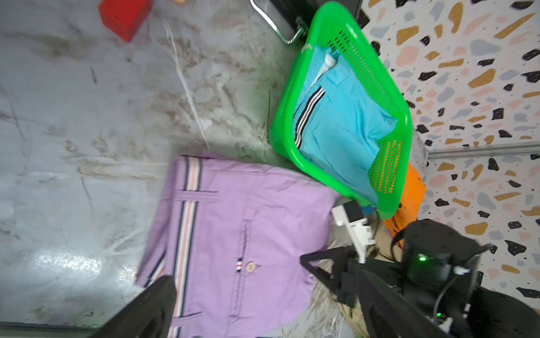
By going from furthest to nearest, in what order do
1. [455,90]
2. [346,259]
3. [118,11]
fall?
[455,90]
[346,259]
[118,11]

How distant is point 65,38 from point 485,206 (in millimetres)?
1104

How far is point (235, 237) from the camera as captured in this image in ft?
0.890

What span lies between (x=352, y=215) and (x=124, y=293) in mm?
338

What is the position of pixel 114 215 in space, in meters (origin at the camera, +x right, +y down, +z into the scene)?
(-0.186, 0.050, 0.230)

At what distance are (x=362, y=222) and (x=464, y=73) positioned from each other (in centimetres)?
54.0

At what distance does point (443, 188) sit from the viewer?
0.757 m

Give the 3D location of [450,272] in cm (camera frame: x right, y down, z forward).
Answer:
(19.9, 10.2, 20.4)

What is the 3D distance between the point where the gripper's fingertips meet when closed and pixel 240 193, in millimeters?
177

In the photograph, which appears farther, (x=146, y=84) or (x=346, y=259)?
(x=346, y=259)

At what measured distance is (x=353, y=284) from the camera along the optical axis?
0.888 ft

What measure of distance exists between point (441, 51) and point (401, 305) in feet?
2.220

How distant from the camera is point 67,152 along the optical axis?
207 millimetres

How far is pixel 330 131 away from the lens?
38.2 centimetres

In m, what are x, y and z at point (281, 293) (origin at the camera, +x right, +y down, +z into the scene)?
(0.024, 0.197, 0.327)

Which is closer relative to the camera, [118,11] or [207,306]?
[118,11]

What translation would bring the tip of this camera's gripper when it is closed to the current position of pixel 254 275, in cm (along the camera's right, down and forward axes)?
(-2.0, 10.0, 20.0)

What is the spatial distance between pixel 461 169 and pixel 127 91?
106.3cm

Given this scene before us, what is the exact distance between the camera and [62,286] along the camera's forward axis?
207 mm

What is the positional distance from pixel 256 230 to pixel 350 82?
1.033 ft

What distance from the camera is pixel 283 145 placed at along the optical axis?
27.3cm

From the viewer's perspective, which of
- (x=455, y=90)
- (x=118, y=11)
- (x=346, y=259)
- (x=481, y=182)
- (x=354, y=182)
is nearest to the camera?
(x=118, y=11)

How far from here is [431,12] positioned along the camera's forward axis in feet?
1.427

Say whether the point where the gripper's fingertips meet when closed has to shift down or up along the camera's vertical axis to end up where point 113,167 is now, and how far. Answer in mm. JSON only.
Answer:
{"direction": "up", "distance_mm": 56}

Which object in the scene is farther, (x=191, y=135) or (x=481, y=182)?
(x=481, y=182)

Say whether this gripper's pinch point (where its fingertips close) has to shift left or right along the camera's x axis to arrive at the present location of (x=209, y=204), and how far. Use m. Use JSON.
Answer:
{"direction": "left", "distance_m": 0.076}

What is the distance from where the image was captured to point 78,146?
0.211m
